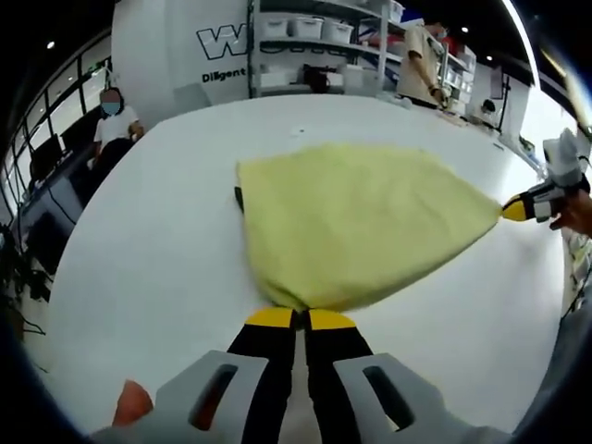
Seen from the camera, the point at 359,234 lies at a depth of 15.4 cm.
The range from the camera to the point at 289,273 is 13.0 cm.
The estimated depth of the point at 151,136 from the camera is 46.7 cm.
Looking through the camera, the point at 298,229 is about 15.9 cm away.
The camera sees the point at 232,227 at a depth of 17.5 cm.
